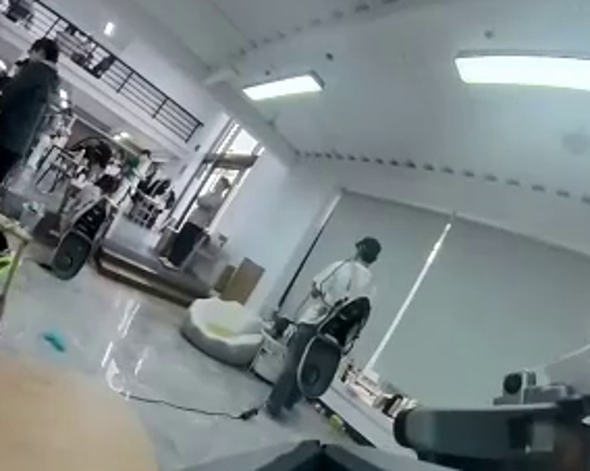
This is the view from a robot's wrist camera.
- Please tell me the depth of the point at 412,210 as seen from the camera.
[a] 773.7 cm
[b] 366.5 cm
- [b]
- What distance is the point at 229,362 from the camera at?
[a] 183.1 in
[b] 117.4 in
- [b]
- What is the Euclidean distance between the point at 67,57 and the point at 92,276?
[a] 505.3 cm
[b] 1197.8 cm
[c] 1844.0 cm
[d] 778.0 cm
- [d]
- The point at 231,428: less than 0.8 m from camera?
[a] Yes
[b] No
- [b]
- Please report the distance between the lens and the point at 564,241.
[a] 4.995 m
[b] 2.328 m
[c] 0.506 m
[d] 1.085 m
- [b]
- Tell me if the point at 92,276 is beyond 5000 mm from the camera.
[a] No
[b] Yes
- [a]
